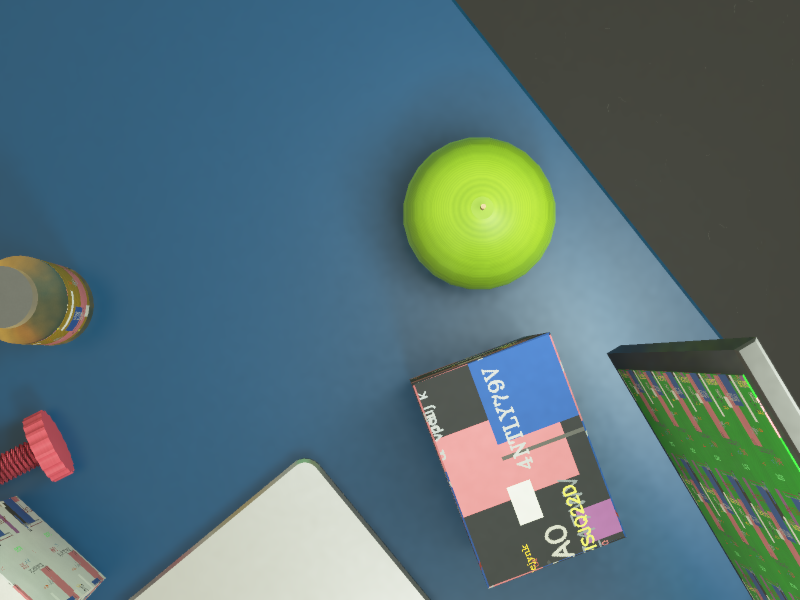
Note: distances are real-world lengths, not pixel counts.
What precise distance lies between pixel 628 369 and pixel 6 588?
308 millimetres

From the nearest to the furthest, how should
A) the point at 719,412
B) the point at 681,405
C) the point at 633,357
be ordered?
the point at 719,412, the point at 681,405, the point at 633,357

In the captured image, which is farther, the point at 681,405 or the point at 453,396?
the point at 453,396

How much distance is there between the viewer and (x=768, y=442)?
23.19 inches

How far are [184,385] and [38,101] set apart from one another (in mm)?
179

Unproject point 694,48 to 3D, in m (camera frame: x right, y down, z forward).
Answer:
(0.308, -0.263, 1.882)

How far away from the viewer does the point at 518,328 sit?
1.001m

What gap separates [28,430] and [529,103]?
328 millimetres

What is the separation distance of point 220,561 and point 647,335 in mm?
267

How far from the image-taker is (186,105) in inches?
39.56

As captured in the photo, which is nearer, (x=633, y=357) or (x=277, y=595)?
(x=633, y=357)

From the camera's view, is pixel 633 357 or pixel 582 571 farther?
pixel 582 571

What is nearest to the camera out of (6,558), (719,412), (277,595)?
(719,412)

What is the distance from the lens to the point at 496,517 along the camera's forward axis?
0.828 metres

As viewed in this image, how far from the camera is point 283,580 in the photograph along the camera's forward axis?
3.229ft

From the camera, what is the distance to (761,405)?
1.854 feet

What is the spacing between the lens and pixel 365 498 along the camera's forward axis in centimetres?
99.8

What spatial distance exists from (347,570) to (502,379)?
205 millimetres

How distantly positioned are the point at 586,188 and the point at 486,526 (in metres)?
0.251

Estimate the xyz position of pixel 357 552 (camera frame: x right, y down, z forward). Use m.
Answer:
(-0.023, 0.138, 0.985)

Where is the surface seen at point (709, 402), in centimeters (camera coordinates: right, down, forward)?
(11.4, 3.8, 66.2)

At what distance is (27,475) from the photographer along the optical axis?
99.8cm

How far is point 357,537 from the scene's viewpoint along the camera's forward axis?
3.232ft
